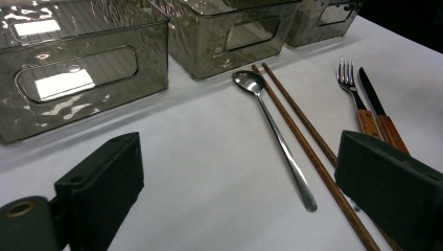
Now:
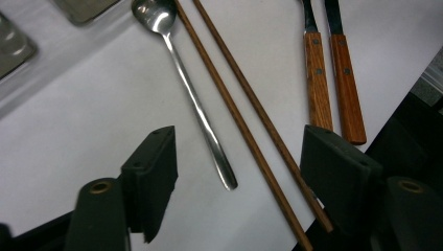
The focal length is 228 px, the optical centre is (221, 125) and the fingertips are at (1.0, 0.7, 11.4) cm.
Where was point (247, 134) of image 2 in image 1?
[322, 168]
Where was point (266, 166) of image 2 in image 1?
[342, 196]
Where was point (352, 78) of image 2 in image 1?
[403, 145]
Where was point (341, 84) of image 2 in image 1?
[394, 147]
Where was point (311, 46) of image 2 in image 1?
[365, 117]
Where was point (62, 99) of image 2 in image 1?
[177, 118]
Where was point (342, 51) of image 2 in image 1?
[389, 126]
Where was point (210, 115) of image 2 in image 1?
[290, 149]
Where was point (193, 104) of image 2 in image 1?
[278, 139]
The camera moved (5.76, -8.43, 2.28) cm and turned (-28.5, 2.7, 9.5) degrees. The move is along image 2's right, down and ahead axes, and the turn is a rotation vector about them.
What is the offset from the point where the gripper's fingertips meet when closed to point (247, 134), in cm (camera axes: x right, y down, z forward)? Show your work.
Same point in image 1: (322, 168)
Lens distortion: small
Without the rotation = (322, 168) rotated by (28.5, -2.7, -9.5) degrees = (310, 35)
Parallax in y = 35 - 134 = -99 px
Pixels from centre = 35 - 125 = -90 px
Depth = (focal length · move down - pixels from centre · move ahead) / parallax = (228 · (-8.43) - (-90) · 2.28) / (-99) = (-1922.04 - (-205.2)) / (-99) = -1716.84 / (-99) = 17.3 cm
Right of the camera = (x - centre x) · depth / focal length = (247 - 221) · 17.3 / 228 = 2.0 cm
Down from the camera = (y - centre y) · depth / focal length = (134 - 125) · 17.3 / 228 = 0.7 cm
Offset = (right, down, depth) - fingertips = (2.0, 0.7, 17.3) - (1.0, 0.7, 11.4) = (1.0, 0.0, 5.9) cm
Between the fingers? no
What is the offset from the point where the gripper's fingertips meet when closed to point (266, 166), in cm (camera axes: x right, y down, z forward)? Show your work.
Same point in image 1: (342, 196)
Lens distortion: small
Without the rotation = (342, 196) rotated by (28.5, -2.7, -9.5) degrees = (328, 60)
Parallax in y = 60 - 166 = -106 px
Pixels from centre = 60 - 125 = -65 px
Depth = (focal length · move down - pixels from centre · move ahead) / parallax = (228 · (-8.43) - (-65) · 2.28) / (-106) = (-1922.04 - (-148.2)) / (-106) = -1773.84 / (-106) = 16.7 cm
Right of the camera = (x - centre x) · depth / focal length = (266 - 221) · 16.7 / 228 = 3.3 cm
Down from the camera = (y - centre y) · depth / focal length = (166 - 125) · 16.7 / 228 = 3.0 cm
Offset = (right, down, depth) - fingertips = (3.3, 3.0, 16.7) - (1.0, 0.7, 11.4) = (2.3, 2.3, 5.3) cm
Between the fingers? no
